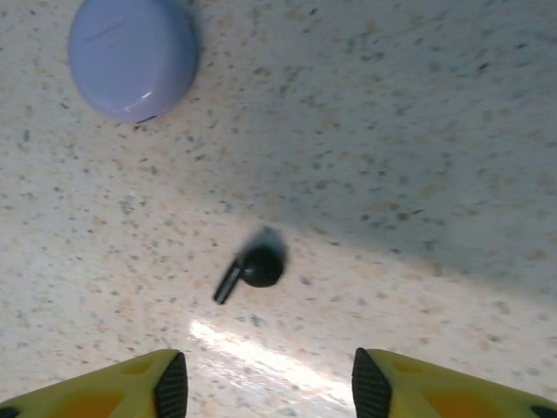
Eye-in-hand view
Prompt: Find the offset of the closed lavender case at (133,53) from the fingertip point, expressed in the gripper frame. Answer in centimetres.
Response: Approximately 4.7cm to the left, 6.8cm up and 7.5cm forward.

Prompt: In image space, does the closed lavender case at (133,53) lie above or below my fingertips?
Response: In the picture, the closed lavender case at (133,53) is above the fingertips.

